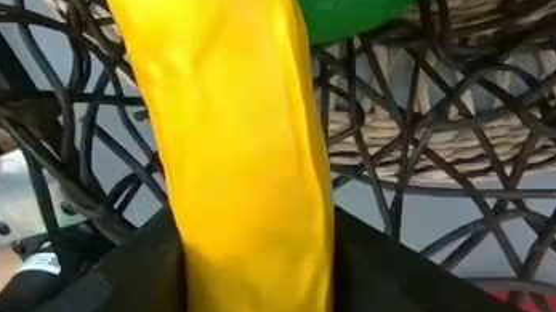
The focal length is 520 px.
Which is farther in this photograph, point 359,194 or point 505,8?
point 359,194

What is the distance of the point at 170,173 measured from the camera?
0.279 ft

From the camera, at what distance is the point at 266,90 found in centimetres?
8.1

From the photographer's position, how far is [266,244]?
8.6cm

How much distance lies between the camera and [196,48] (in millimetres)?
79

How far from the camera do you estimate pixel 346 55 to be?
0.193 meters

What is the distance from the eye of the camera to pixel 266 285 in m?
0.088

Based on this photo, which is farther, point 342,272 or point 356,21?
point 356,21

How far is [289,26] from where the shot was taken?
0.260ft

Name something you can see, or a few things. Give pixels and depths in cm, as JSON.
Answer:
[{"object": "banana", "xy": [250, 276], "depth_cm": 8.8}]

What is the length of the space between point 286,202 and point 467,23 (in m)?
0.143

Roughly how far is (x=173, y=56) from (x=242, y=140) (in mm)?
17

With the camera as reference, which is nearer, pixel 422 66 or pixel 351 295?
pixel 351 295

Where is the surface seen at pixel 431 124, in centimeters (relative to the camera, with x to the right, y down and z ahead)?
(5.4, -1.2, 19.6)

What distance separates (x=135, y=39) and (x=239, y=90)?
1.9 centimetres

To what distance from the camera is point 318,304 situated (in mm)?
90

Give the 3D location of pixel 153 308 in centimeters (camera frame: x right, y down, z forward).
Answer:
(-1.6, 2.0, 6.6)

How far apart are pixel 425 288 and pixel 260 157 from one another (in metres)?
0.030
